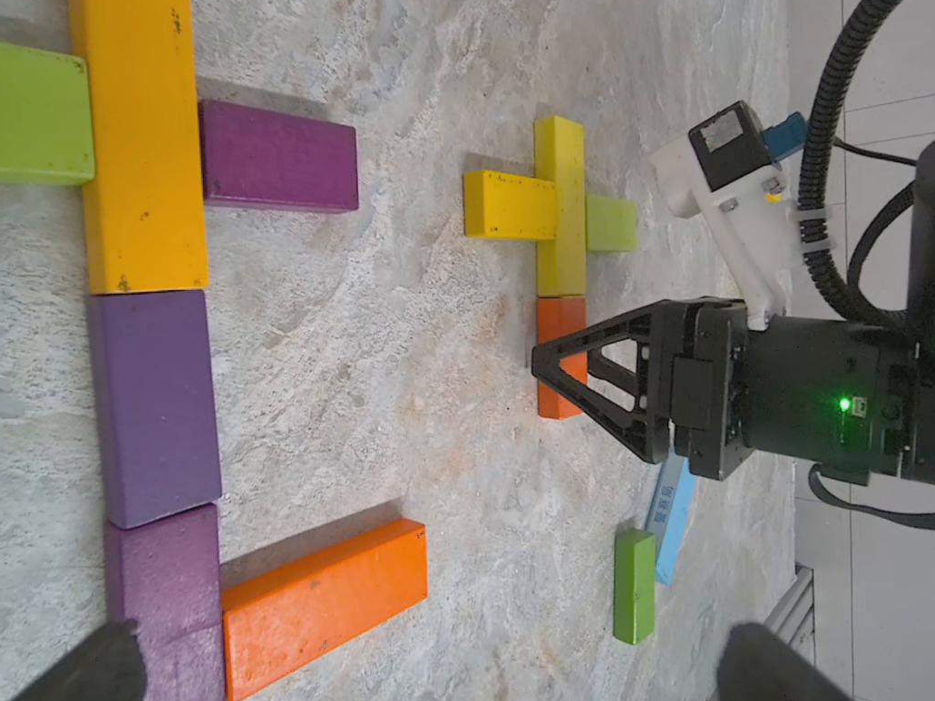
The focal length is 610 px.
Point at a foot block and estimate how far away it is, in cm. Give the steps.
Pixel: (147, 329)
Opposite edges: (144, 294), (166, 515)
Size in the image = sqrt((166 - 144)^2 + (515 - 294)^2) = 222 px
True size: about 5.8 cm
Depth = focal length * true size / size in the image = 610 * 5.8 / 222 = 15.9 cm
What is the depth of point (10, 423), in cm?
15.6
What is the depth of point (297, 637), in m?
0.201
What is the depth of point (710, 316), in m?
0.264
